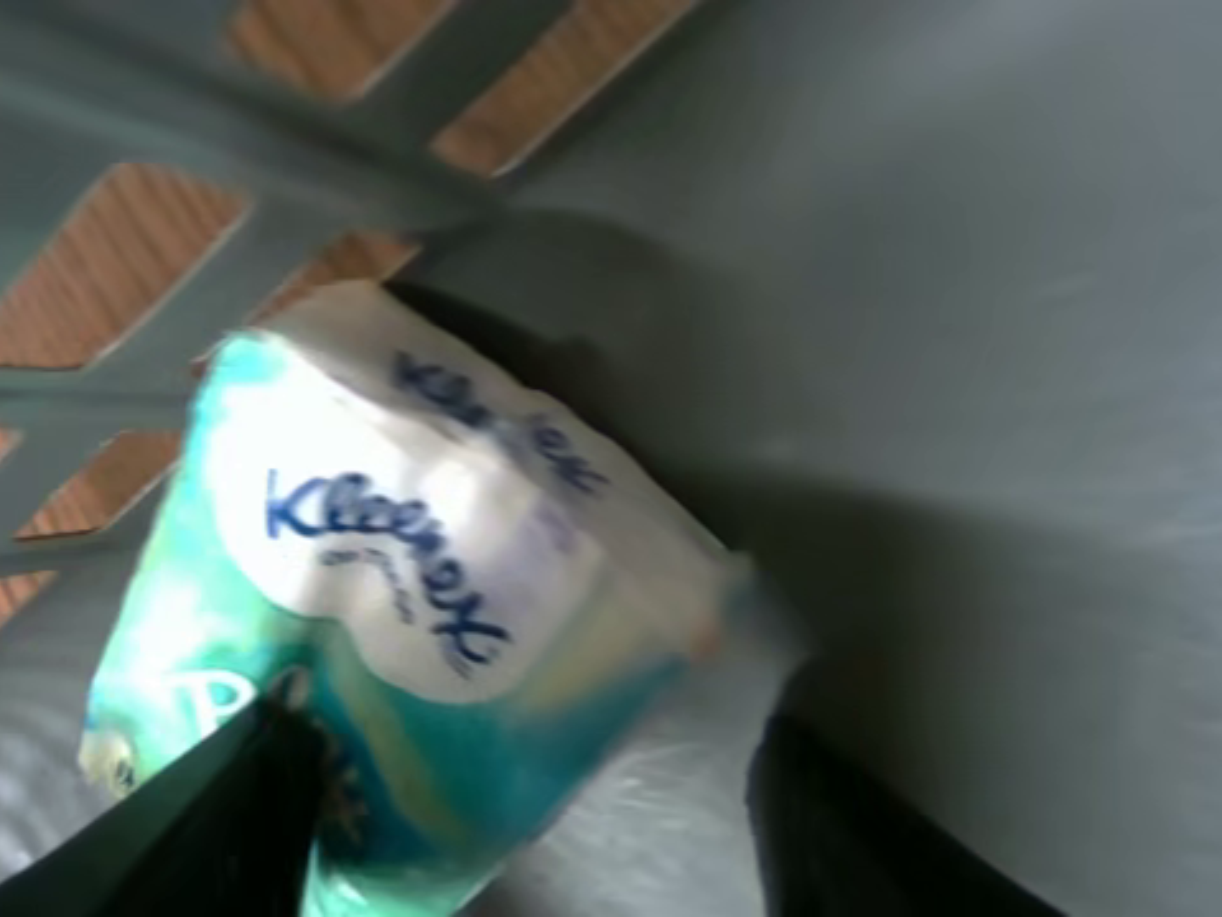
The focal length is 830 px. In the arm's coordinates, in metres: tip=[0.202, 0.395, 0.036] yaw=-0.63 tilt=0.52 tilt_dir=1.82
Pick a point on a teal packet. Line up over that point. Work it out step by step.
Teal packet: pixel (428, 569)
Where the gripper would land: (521, 753)
Offset right in the image: about 0.000 m
Offset up in the image: about 0.026 m
Image right, in the arm's axes = (cos(yaw), sin(yaw)) = (cos(-0.63), sin(-0.63)) = (0.808, -0.589)
Image up, in the arm's axes = (-sin(yaw), cos(yaw)) = (0.589, 0.808)
Move = offset right * image right + offset up * image up = 0.000 * (0.808, -0.589) + 0.026 * (0.589, 0.808) = (0.015, 0.021) m
Target = tip + move = (0.202, 0.395) + (0.015, 0.021) = (0.217, 0.416) m
Length of the move = sqrt(0.015^2 + 0.021^2) = 0.026 m
Lined up already (within 0.02 m)? 0.026 >= 0.02, so no
